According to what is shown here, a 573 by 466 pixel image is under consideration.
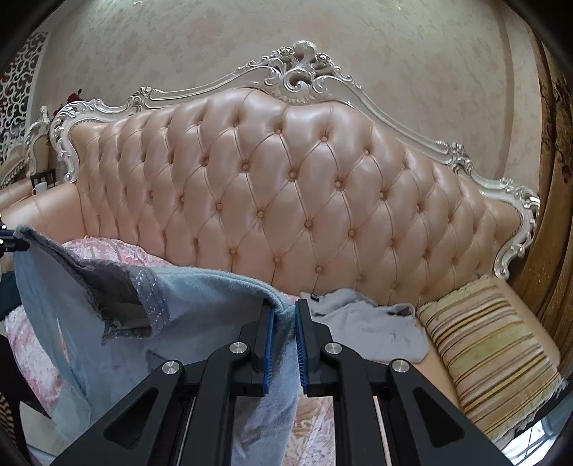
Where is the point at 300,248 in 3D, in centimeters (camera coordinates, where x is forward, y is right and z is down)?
(66.3, 4.9, 0.7)

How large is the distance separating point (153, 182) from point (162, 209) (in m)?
0.104

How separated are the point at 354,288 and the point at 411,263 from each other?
20.9cm

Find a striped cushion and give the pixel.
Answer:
(494,358)

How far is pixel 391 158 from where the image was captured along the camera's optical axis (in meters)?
0.587

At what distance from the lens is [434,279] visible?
25.02 inches

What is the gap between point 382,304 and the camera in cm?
70.4

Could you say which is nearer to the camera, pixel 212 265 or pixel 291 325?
pixel 291 325

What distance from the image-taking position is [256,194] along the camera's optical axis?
24.56 inches

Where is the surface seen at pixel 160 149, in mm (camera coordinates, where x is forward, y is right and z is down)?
(617, -422, -330)

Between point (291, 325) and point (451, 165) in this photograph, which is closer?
point (291, 325)

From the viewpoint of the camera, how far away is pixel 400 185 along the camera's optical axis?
585mm

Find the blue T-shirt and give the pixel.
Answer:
(201,298)

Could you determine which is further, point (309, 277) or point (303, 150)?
point (309, 277)

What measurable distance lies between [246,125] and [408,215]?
56.3 centimetres

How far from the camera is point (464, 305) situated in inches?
19.44

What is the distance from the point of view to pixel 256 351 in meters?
0.074

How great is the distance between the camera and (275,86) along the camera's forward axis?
2.142ft

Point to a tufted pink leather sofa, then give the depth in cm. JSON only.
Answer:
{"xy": [287, 186], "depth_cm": 61.2}

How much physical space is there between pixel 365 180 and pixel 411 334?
45.6 cm
